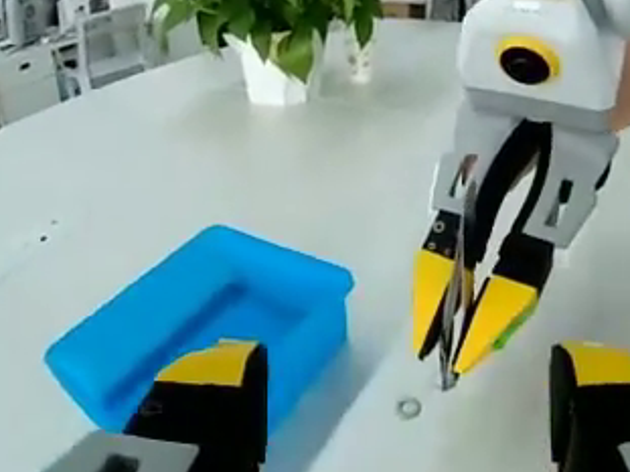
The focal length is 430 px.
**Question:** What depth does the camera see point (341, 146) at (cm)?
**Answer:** ~53.9cm

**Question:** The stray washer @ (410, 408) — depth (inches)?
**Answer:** ~9.1in

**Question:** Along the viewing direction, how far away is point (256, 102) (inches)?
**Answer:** ~28.5in

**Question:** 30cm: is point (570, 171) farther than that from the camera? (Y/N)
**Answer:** N

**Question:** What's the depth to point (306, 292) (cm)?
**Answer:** ~28.5cm

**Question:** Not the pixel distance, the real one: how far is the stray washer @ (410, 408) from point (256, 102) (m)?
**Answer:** ~0.614m

